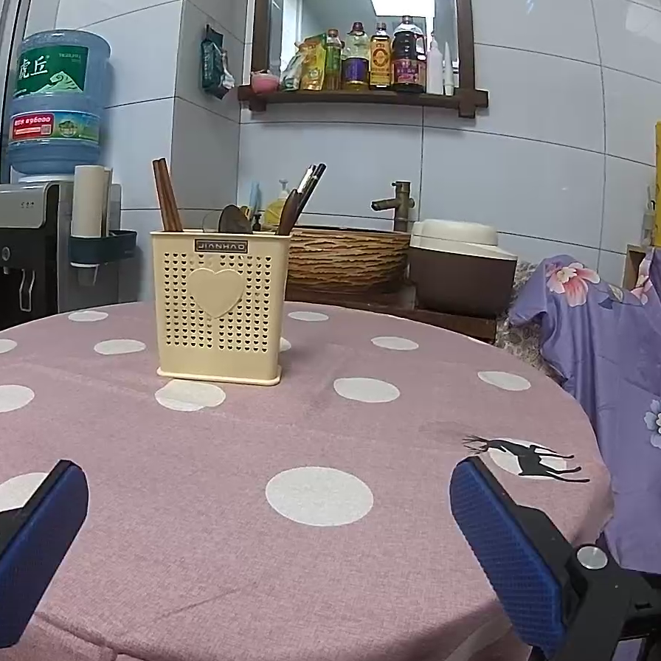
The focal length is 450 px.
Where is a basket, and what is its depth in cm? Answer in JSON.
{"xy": [220, 285], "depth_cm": 44.5}
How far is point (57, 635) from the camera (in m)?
0.159
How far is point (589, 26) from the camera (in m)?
0.899
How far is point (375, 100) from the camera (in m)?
1.191
